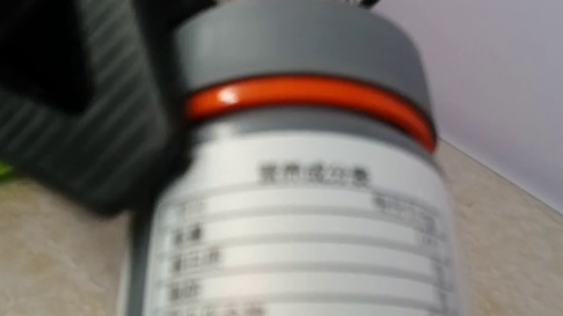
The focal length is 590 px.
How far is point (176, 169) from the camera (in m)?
0.076
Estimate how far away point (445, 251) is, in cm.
7.3
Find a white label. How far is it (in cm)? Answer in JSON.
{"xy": [305, 289], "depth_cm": 6.2}
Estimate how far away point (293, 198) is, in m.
0.068
